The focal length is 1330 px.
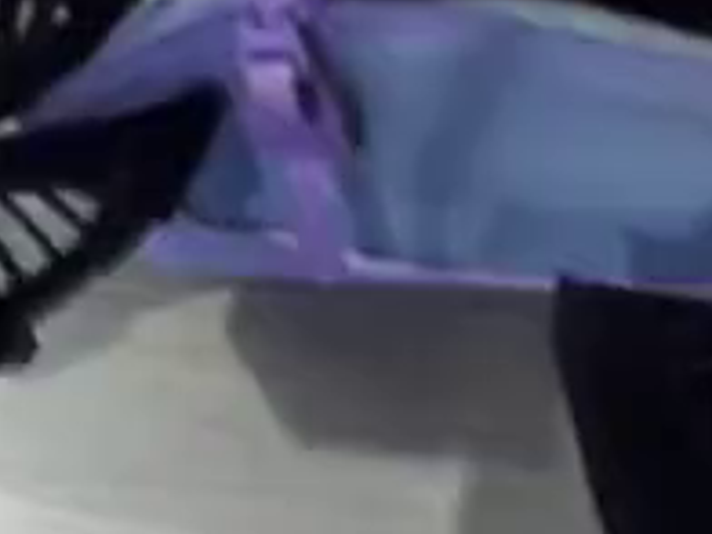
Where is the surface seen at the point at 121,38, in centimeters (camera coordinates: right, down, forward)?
(-4.2, -4.1, 23.2)

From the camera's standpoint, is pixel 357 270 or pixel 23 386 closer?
pixel 357 270

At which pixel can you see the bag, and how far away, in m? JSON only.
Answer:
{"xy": [702, 125], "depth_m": 0.210}

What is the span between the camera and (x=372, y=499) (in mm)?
325

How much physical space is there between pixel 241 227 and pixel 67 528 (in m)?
0.125

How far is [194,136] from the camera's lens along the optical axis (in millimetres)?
243

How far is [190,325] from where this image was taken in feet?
1.106

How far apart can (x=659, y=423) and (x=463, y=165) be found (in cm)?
8.6

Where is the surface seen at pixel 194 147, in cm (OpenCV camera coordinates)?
(-3.0, -2.2, 24.5)

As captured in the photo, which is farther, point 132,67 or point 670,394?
point 132,67

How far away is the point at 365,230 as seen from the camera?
0.248m

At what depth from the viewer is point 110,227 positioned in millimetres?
245

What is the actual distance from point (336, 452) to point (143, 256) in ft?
0.231

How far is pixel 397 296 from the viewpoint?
0.317 metres

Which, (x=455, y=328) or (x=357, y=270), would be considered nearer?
(x=357, y=270)

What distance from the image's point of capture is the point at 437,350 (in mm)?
316

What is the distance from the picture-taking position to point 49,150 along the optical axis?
9.38 inches

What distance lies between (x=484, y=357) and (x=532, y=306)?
0.055 ft
